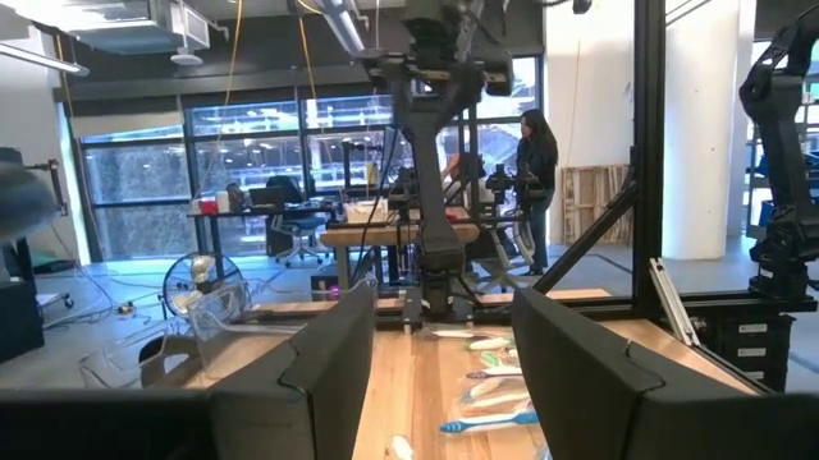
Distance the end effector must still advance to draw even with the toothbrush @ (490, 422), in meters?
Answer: 0.246 m
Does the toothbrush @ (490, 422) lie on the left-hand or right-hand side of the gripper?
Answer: Right
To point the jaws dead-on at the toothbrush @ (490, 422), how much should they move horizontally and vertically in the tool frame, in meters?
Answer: Right: 0.072 m, then down: 0.281 m
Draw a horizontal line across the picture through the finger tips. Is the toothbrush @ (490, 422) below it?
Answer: Yes
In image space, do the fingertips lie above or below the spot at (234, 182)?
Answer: Below
